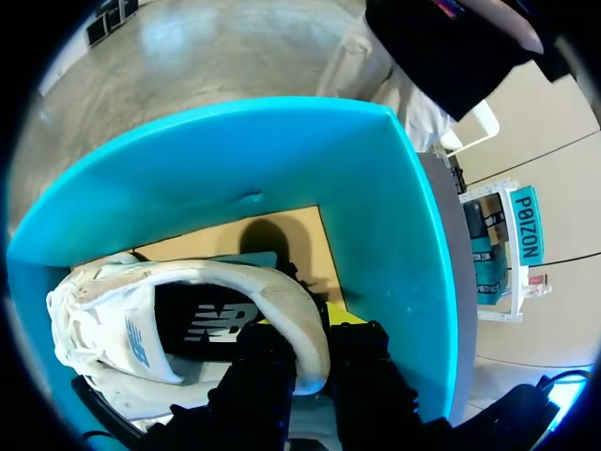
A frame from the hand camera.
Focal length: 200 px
Looking at this photo, what's the depth of the shoe at pixel (x=177, y=323), in centimetres?
=> About 11.2 centimetres from the camera.
Looking at this photo, what's the depth of the point at (x=274, y=86), in centimetres?
=> About 112.9 centimetres from the camera.
Looking at this photo, what's the depth of the teal box wall at pixel (x=283, y=160), in centimetres?
=> About 11.0 centimetres from the camera.
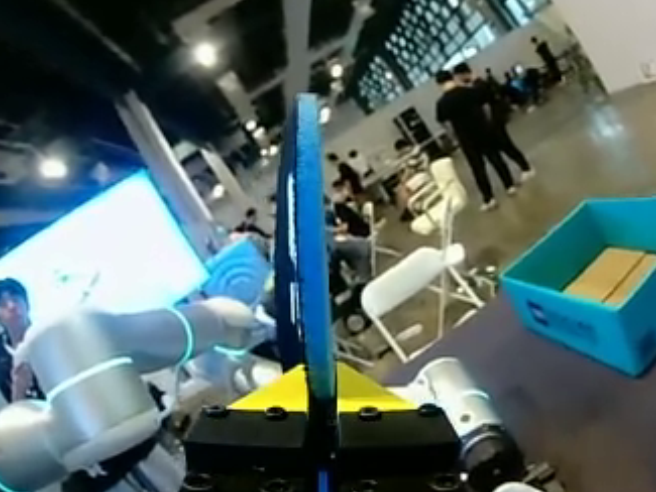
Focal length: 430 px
Looking at this photo, what's the depth of the point at (x=128, y=214), in centimetres?
=> About 187.2 centimetres from the camera.
Looking at this photo, what's the depth of the point at (x=192, y=3), in centimetres?
=> About 491.3 centimetres from the camera.
Looking at this photo, what's the depth of the point at (x=576, y=456), in centimetres?
=> About 47.4 centimetres from the camera.
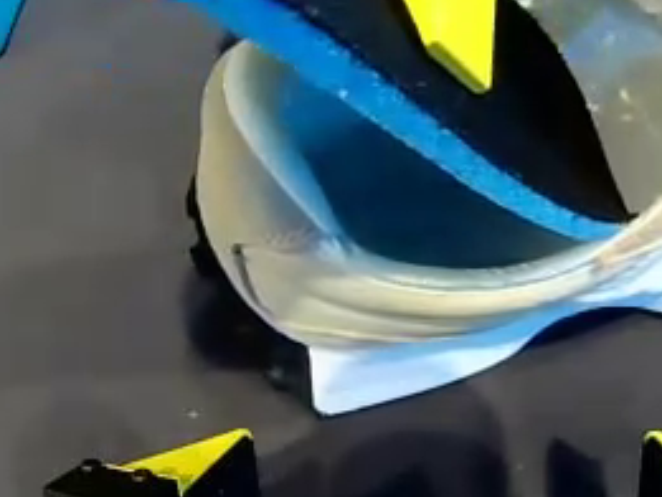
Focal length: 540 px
Looking at this photo, what's the depth of the point at (x=277, y=485), in centimetres?
=> About 18.0 centimetres from the camera.
Looking at this photo, what's the depth of the point at (x=295, y=290), in centimetres?
=> About 12.1 centimetres from the camera.
Looking at this photo, what's the depth of the point at (x=1, y=95), in centimetres?
=> About 30.1 centimetres from the camera.
